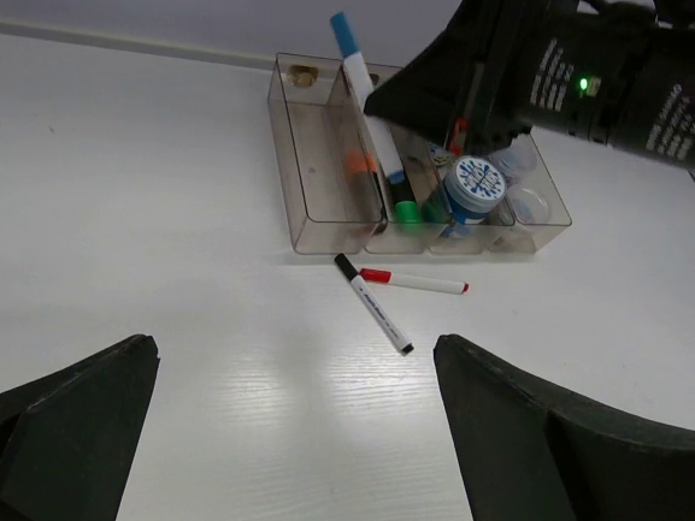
The sideways correction needed to align the end effector with the patterned-lid tub at pixel (475, 182) is 0.179m right.
The black-capped pen at pixel (372, 303) sits 0.335m from the gripper's fingertips.
The z-distance from the camera to the patterned-lid tub at pixel (475, 182) is 0.499m.
